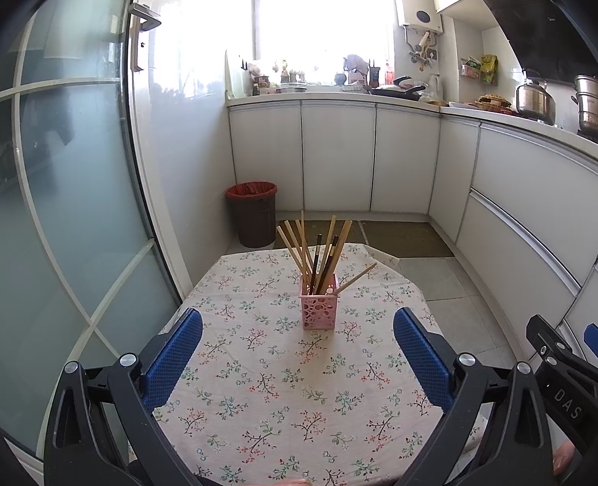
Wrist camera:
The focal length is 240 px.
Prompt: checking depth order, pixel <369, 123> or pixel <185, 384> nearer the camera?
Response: Pixel <185, 384>

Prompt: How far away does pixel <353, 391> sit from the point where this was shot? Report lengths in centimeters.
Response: About 34.9 centimetres

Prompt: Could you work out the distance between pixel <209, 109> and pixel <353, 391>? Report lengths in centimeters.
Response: About 115.5 centimetres

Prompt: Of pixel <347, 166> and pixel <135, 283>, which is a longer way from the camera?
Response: Pixel <347, 166>

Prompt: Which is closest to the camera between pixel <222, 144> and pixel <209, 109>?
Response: Pixel <209, 109>

